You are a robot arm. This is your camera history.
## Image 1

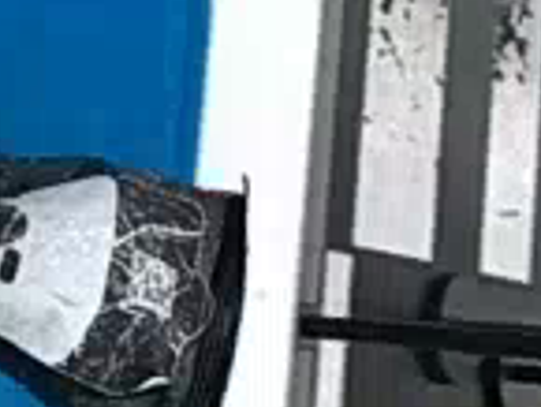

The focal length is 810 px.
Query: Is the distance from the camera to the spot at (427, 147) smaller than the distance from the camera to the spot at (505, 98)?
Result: yes
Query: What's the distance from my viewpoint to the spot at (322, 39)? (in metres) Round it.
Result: 1.9m
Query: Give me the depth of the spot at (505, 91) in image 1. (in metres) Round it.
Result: 2.7m
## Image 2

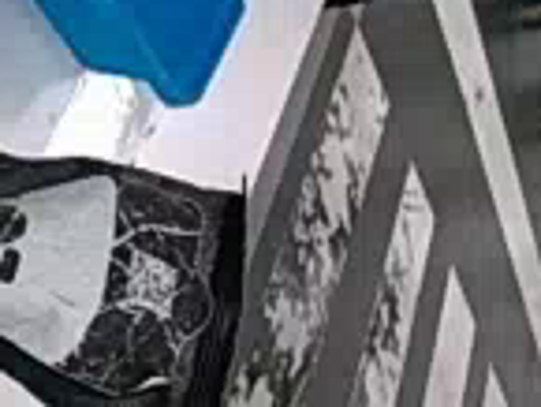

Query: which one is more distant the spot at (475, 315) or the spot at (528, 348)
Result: the spot at (528, 348)
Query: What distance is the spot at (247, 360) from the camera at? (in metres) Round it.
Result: 2.2m
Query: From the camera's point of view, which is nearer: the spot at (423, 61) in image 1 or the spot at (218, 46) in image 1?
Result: the spot at (218, 46) in image 1
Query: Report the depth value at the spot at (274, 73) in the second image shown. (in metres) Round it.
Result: 0.8m
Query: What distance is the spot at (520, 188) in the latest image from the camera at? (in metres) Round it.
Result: 5.4m
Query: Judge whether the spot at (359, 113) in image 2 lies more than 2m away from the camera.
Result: yes
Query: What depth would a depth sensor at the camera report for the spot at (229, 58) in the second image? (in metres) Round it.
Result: 0.7m
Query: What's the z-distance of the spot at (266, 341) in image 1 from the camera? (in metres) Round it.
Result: 0.5m
